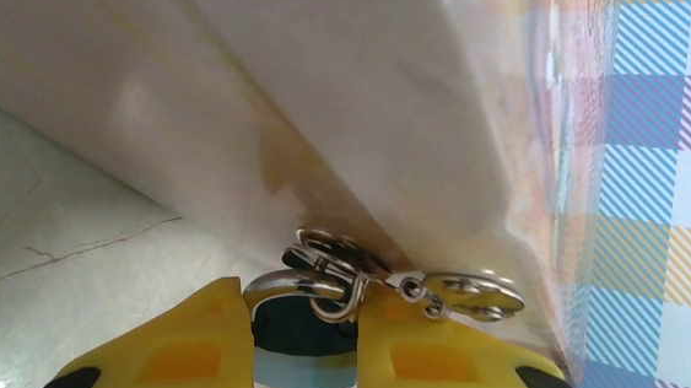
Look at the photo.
Relative to the gripper's current aim, how far over and up or down is the teal-blue padlock located at x=301, y=364? [cm]
left 0.1 centimetres / down 0.6 centimetres
What distance separates the teal-blue padlock located at x=301, y=364 from the camera? [cm]
9.0 centimetres
